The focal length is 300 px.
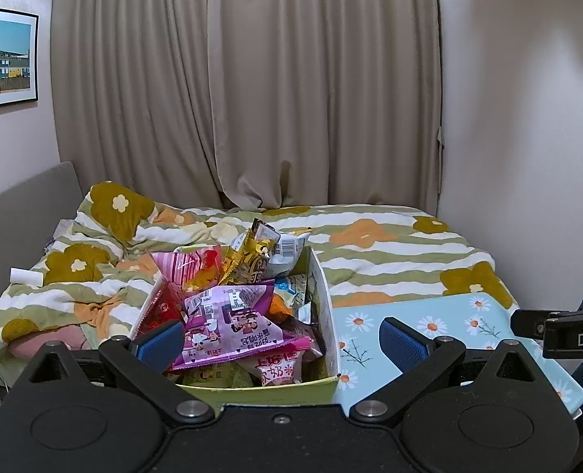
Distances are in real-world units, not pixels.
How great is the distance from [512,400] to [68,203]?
5.698 ft

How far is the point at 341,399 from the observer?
37.8 cm

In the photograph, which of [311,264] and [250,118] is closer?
[311,264]

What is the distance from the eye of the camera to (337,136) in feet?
5.097

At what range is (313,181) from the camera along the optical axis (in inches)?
62.39

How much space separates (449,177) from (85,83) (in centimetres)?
204.1

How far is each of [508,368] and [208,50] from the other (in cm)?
150.3

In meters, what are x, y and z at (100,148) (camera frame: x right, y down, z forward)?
(-1.039, -0.501, 1.386)

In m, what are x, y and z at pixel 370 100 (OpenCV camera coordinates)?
(0.410, -0.709, 1.433)

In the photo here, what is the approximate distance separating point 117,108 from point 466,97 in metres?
1.779

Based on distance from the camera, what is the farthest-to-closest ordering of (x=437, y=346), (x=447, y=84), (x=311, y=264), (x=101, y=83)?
1. (x=447, y=84)
2. (x=101, y=83)
3. (x=311, y=264)
4. (x=437, y=346)

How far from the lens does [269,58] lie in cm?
128.2

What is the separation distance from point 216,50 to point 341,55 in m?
0.612

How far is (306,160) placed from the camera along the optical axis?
1518 millimetres

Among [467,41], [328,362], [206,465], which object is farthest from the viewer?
[467,41]

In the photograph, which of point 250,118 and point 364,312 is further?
point 250,118

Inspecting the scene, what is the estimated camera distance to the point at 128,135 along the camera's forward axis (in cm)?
138.0

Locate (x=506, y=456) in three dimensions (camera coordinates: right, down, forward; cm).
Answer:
(4.3, 4.2, 3.6)

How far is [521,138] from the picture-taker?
2.963ft

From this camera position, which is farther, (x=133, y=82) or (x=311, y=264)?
(x=133, y=82)

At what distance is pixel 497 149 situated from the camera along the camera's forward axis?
3.505ft

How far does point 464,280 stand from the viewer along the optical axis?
92.1 centimetres

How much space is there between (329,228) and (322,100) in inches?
26.10
